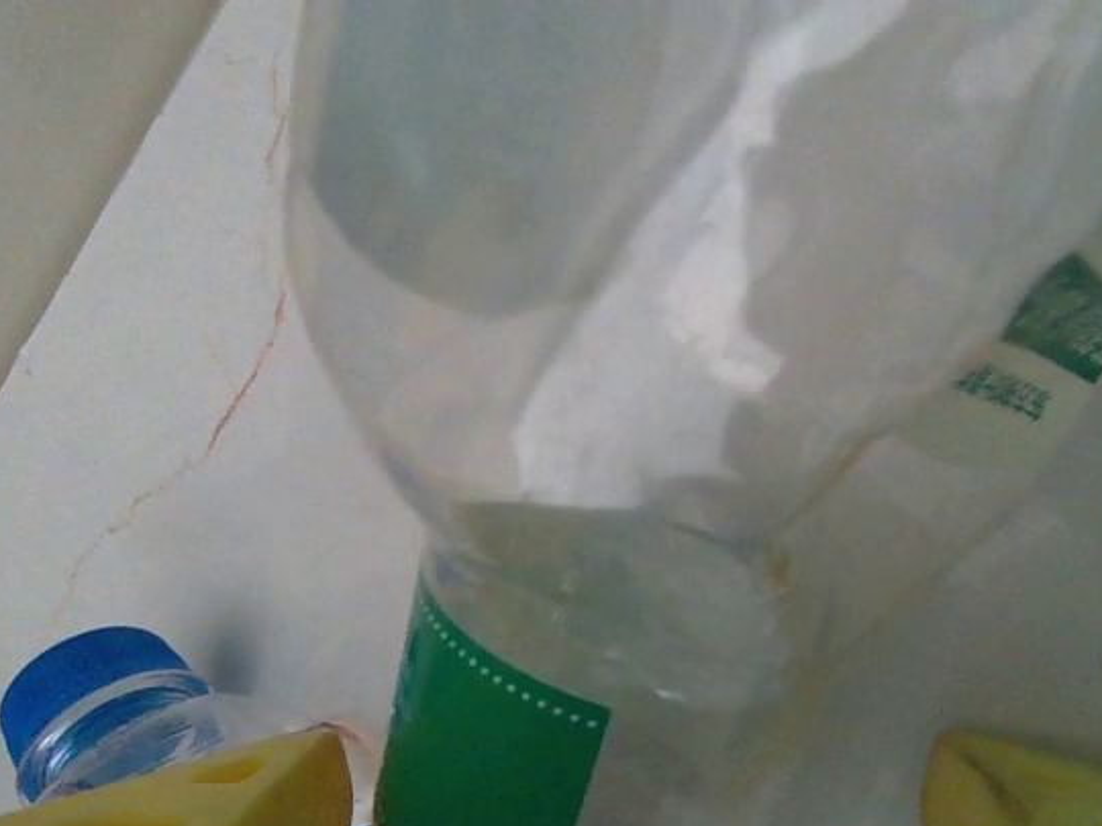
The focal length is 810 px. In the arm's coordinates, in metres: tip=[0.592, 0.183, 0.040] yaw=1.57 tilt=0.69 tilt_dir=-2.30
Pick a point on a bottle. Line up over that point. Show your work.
Bottle: pixel (109, 704)
Where the gripper would land: (640, 776)
Offset right in the picture ≈ -0.097 m
Offset up in the picture ≈ -0.003 m
Picture right, in the arm's axes = (cos(yaw), sin(yaw)) = (cos(1.57), sin(1.57)) = (0.001, 1.000)
Picture up, in the arm's axes = (-sin(yaw), cos(yaw)) = (-1.000, 0.001)
Move = offset right * picture right + offset up * picture up = -0.097 * (0.001, 1.000) + (-0.003) * (-1.000, 0.001) = (0.003, -0.097) m
New position = tip + move = (0.592, 0.183) + (0.003, -0.097) = (0.595, 0.086) m
Distance to move = sqrt(0.003^2 + (-0.097)^2) = 0.097 m
Lined up before moving (within 0.02 m)? 0.097 >= 0.02, so no
